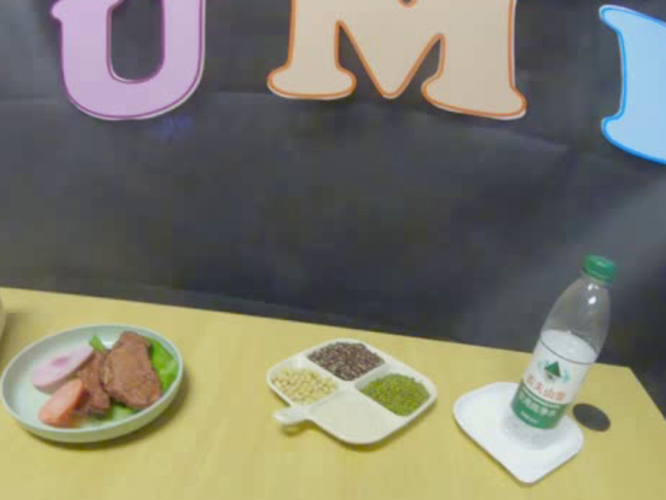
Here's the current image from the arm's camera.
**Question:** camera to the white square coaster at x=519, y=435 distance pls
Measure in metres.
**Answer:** About 0.442 m.

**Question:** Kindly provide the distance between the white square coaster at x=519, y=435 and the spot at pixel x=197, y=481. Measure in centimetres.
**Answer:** About 33.5 cm.

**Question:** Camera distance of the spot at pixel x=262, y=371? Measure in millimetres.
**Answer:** About 559 mm.

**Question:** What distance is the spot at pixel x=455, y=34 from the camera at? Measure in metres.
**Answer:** About 0.618 m.

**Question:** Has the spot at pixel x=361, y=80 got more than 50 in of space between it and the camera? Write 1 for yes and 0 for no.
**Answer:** 0

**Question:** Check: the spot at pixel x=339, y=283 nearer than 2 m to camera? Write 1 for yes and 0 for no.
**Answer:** 1

